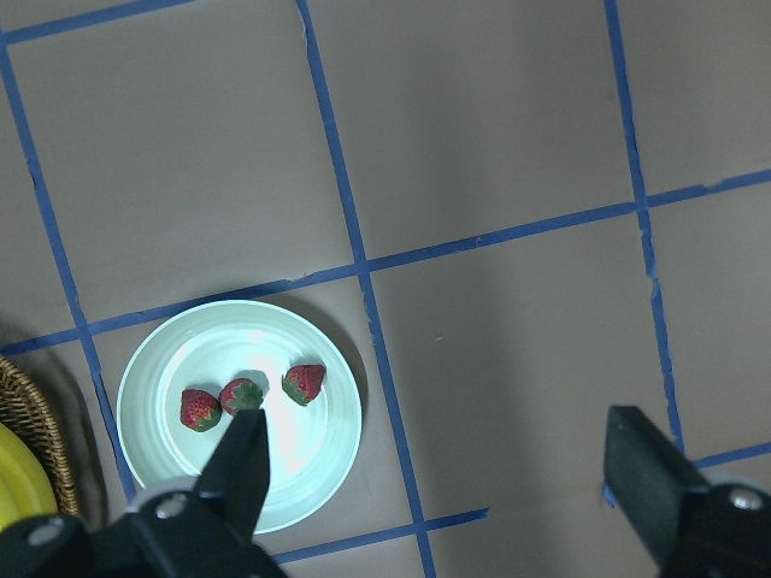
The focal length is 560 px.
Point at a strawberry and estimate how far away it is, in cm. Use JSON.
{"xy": [301, 382], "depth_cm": 44.8}
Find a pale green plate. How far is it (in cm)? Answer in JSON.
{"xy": [221, 342], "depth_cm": 46.6}
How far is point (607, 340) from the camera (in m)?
0.483
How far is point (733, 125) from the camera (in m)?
0.464
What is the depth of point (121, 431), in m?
0.455
